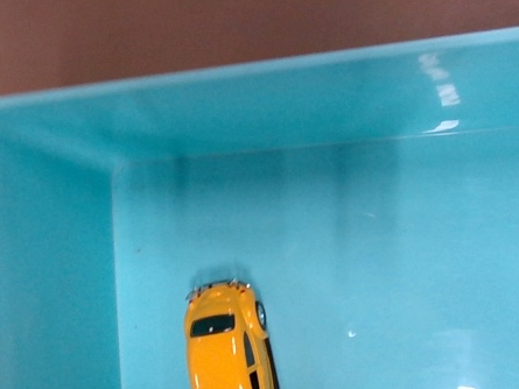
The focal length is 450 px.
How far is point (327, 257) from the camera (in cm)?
25.5
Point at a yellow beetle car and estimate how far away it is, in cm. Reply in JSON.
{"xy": [229, 352], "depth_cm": 23.2}
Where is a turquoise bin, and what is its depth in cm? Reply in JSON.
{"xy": [432, 204], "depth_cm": 24.2}
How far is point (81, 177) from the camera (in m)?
0.26
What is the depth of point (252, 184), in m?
0.26
